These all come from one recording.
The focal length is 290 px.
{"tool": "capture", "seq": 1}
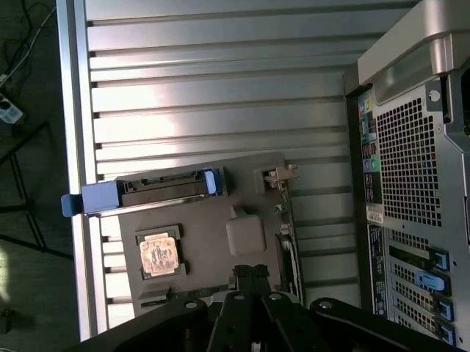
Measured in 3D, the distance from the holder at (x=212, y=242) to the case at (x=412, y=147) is 24.0 centimetres.
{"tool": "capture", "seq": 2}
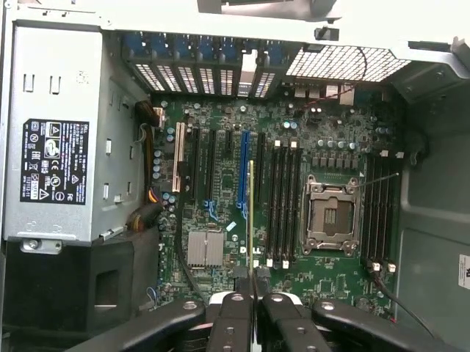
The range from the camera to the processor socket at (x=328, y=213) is 37.2 centimetres.
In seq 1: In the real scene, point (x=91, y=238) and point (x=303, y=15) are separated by 39.7 centimetres, point to point.
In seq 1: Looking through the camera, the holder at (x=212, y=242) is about 36.2 centimetres away.
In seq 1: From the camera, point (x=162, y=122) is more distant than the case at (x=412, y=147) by 10.7 centimetres.
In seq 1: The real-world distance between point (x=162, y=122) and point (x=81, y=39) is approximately 15.1 centimetres.
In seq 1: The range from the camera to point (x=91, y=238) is 36.6 centimetres.
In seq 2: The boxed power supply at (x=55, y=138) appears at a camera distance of 22.0 centimetres.
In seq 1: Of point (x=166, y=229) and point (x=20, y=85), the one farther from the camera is point (x=20, y=85).
